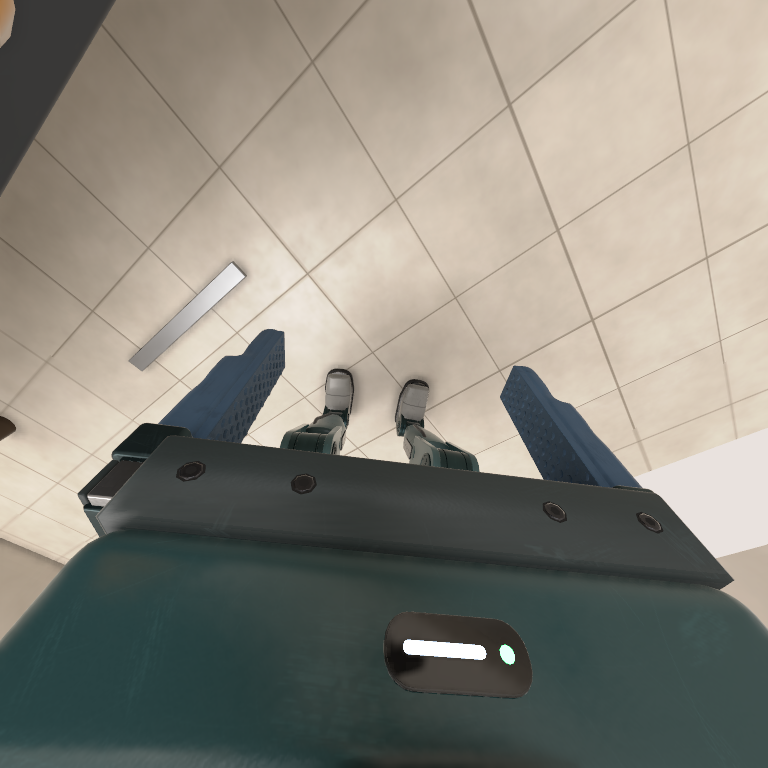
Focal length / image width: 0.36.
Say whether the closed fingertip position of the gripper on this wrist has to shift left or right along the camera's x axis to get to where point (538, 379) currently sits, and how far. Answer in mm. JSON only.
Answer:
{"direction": "right", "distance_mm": 63}

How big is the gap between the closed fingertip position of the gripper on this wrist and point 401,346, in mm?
828

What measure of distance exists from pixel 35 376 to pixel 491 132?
157.0cm

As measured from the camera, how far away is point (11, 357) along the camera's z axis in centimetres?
100.7

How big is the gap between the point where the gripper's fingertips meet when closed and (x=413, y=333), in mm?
813

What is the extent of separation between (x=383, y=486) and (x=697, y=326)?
4.257 feet

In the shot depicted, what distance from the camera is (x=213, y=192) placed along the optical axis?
2.476 ft

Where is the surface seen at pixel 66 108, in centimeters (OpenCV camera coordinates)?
(-69.8, -60.5, 67.4)

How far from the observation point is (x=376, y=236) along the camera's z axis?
2.636 feet

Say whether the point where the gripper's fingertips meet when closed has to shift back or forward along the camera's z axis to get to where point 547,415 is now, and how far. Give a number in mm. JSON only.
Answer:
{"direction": "back", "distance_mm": 34}

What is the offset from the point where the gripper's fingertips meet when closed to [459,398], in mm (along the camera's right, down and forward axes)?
(258, 60, 924)

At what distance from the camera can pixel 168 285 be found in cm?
87.7

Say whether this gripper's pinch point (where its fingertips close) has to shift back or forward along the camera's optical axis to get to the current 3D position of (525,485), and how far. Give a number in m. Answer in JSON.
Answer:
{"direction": "back", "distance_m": 0.085}

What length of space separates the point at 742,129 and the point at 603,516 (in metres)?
1.139

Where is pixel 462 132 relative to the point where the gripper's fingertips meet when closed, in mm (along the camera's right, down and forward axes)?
(169, -556, 536)

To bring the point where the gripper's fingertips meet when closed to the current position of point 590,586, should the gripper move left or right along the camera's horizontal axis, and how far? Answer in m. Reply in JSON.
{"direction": "right", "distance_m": 0.026}

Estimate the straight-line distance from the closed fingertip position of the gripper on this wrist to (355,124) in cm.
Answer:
78.2

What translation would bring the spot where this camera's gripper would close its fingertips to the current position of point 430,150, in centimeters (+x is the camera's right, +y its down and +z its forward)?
(10.0, -52.9, 55.4)

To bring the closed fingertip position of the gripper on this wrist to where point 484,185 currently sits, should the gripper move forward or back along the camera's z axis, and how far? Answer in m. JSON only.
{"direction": "forward", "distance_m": 0.589}

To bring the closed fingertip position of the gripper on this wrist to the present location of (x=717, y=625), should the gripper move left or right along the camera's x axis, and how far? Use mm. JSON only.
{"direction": "right", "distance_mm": 44}
